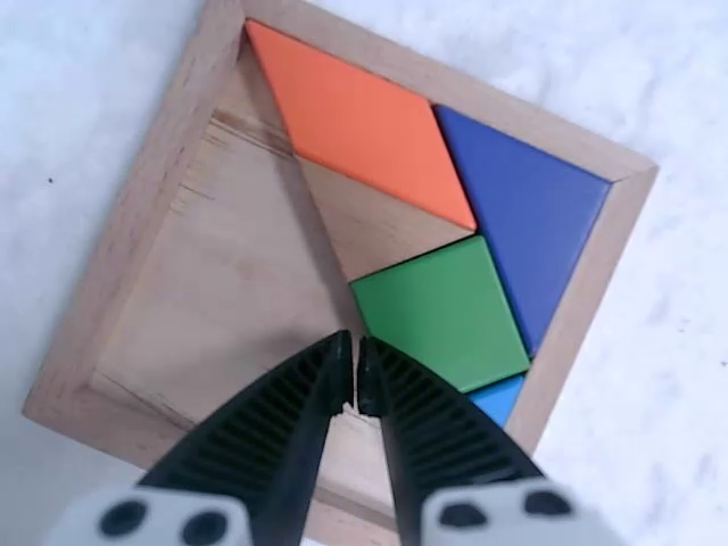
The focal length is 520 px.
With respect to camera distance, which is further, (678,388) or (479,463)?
(678,388)

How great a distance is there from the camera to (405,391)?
0.105 metres

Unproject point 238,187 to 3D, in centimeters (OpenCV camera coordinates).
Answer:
(-3.1, -2.0, 13.3)

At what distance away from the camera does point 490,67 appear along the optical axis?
13.5 cm

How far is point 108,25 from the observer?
134mm

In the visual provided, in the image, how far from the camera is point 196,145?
0.432ft

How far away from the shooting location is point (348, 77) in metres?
0.127

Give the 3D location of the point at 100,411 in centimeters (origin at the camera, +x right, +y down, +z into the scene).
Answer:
(-6.5, 3.7, 13.2)

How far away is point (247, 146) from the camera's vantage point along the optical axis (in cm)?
13.2

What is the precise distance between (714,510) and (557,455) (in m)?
0.048

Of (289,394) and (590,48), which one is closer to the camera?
(289,394)

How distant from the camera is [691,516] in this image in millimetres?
141

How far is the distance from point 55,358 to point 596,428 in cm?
14.2

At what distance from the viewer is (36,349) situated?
135 mm

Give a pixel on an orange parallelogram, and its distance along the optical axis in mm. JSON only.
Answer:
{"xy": [357, 120], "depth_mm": 127}

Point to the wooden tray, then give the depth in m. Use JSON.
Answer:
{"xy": [137, 217], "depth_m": 0.130}
